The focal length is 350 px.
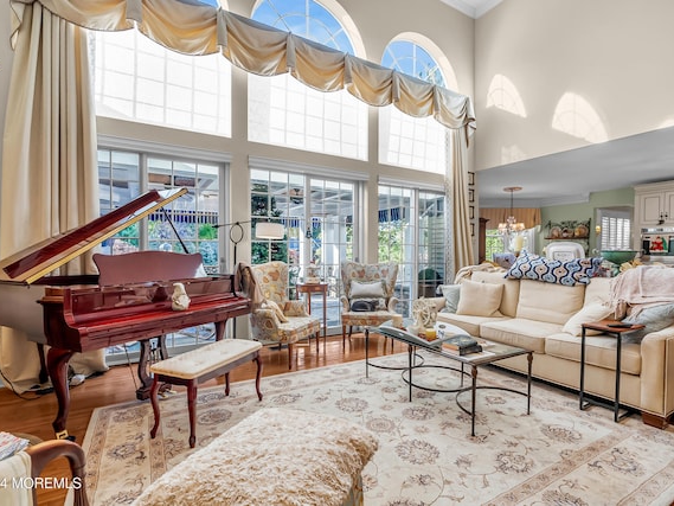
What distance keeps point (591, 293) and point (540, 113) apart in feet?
9.91

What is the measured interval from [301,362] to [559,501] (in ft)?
8.15

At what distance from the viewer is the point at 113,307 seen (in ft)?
7.49

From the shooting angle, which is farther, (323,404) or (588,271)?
(588,271)

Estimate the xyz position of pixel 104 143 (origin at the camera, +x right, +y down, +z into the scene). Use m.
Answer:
(-2.23, -1.05, 3.38)

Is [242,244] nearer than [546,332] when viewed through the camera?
No

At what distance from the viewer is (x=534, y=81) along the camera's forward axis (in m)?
5.01

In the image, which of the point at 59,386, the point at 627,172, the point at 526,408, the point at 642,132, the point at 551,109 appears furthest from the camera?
the point at 627,172

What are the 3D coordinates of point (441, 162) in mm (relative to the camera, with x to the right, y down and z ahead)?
(1778, -1531, 5885)

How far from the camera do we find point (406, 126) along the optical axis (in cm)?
555

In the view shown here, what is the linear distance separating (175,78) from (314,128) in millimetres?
1709

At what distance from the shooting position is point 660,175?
638 centimetres

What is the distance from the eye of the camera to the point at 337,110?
192 inches

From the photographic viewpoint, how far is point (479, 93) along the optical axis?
231 inches

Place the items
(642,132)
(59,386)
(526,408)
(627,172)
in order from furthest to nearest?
(627,172), (642,132), (526,408), (59,386)

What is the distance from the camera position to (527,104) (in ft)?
16.7

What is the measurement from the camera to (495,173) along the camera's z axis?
6.20m

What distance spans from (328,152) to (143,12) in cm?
243

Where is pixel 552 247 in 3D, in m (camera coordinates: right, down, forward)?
(4.97, -0.14, 7.92)

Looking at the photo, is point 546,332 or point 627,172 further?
point 627,172

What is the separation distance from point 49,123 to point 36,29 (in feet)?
2.56

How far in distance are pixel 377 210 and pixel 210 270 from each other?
2432 mm

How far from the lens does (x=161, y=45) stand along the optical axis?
135 inches
